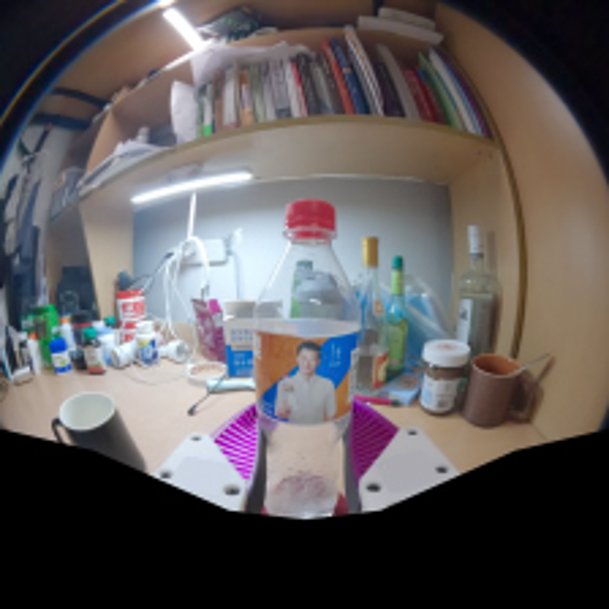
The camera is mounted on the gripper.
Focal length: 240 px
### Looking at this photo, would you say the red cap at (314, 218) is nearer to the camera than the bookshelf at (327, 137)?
Yes

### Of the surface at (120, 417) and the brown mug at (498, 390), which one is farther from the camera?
The brown mug at (498, 390)

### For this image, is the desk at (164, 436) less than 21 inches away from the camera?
Yes

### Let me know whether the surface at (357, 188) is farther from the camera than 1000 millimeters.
No

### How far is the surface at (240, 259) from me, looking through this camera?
727 millimeters

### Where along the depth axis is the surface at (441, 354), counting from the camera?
311 millimeters

